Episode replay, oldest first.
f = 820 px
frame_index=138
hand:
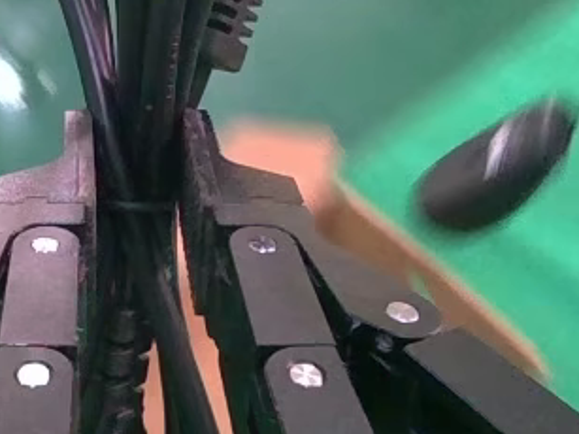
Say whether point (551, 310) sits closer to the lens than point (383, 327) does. Nope
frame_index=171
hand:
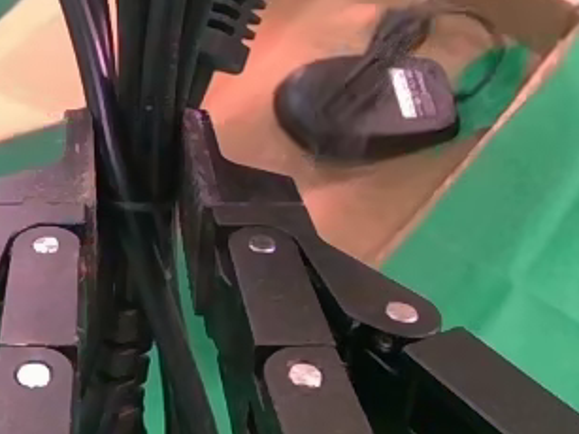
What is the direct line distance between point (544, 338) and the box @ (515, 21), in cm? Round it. About 18 cm
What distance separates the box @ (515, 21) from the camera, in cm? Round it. About 51 cm
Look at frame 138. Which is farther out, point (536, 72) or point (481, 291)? Point (536, 72)
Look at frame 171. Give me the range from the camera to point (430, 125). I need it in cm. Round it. About 48 cm
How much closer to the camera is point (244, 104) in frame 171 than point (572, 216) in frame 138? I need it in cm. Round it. 15 cm
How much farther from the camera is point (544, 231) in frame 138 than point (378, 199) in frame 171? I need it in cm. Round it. 16 cm
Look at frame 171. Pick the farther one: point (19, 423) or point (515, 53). Point (515, 53)
